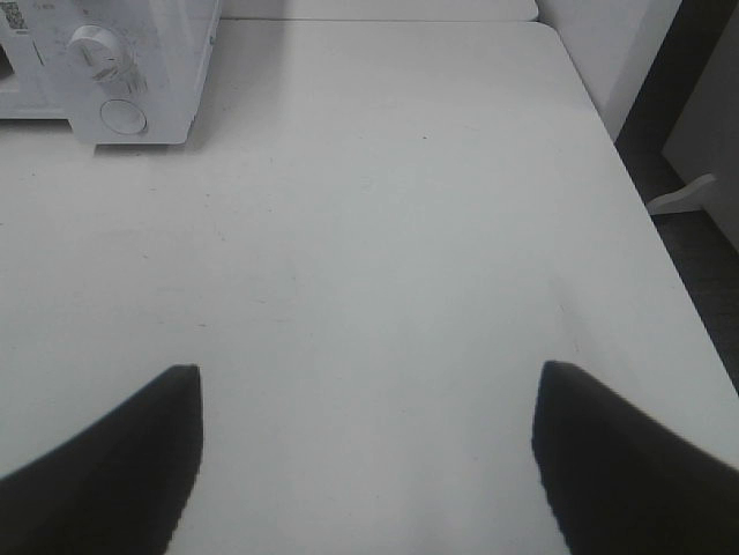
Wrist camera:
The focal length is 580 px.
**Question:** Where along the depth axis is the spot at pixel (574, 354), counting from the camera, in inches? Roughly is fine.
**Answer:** 16

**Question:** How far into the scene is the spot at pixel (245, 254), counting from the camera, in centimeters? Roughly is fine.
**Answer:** 45

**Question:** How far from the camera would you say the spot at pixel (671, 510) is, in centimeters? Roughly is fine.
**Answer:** 7

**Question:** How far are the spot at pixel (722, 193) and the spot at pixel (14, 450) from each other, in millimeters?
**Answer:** 1450

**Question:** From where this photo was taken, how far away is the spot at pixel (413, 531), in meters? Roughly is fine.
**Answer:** 0.33

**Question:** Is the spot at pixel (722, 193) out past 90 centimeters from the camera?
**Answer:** yes

